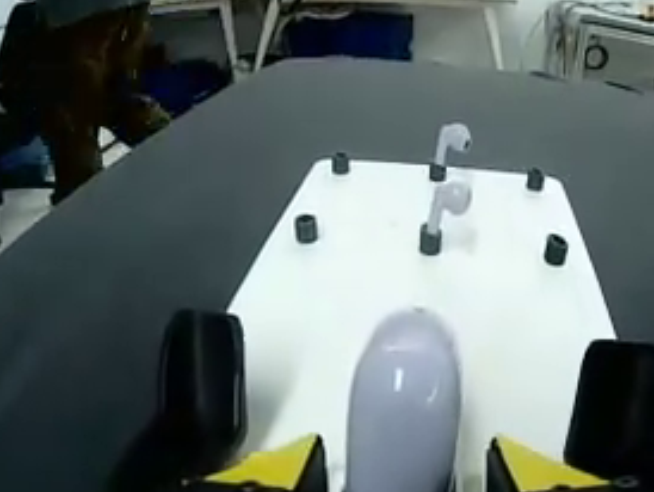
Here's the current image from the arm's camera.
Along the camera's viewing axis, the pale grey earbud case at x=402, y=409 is 9.2 centimeters out.
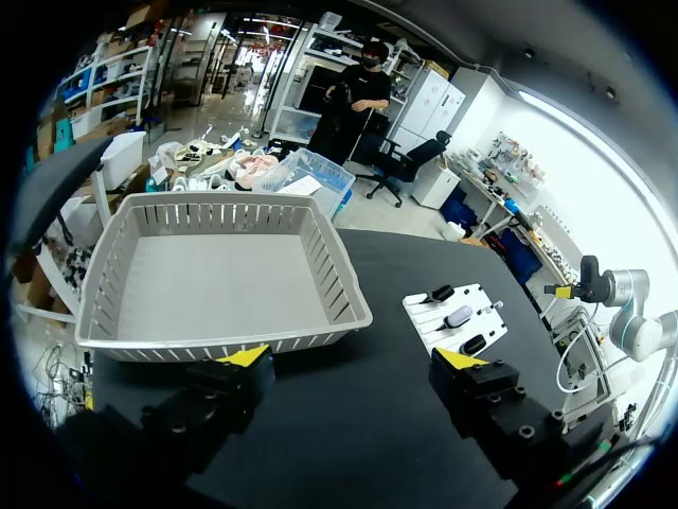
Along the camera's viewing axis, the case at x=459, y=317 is 35.0 centimeters out.
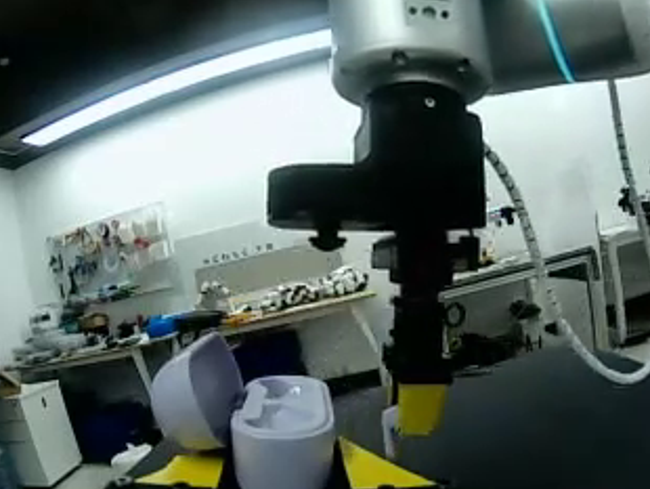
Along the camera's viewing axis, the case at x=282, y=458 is 8.6 centimeters out.
